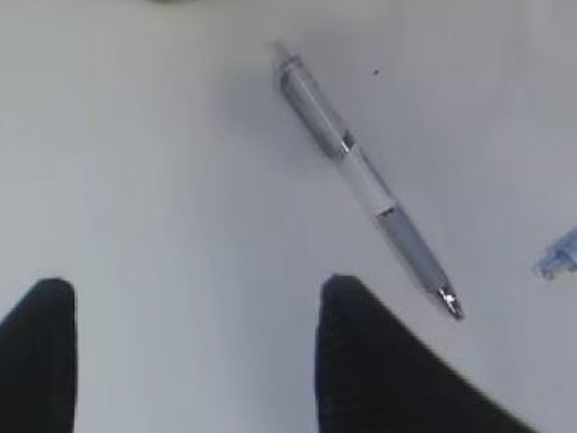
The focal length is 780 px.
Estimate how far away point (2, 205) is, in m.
0.353
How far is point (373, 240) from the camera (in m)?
0.355
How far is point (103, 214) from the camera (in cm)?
35.4
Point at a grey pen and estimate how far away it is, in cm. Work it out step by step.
Location: (300, 89)
Endpoints: (276, 55), (459, 320)
Apparent size = √((459 - 276)² + (320 - 55)²) = 322 px
True size ≈ 14.5 cm
Distance = focal length × true size / apparent size = 780 × 14.5 / 322 = 35.1 cm
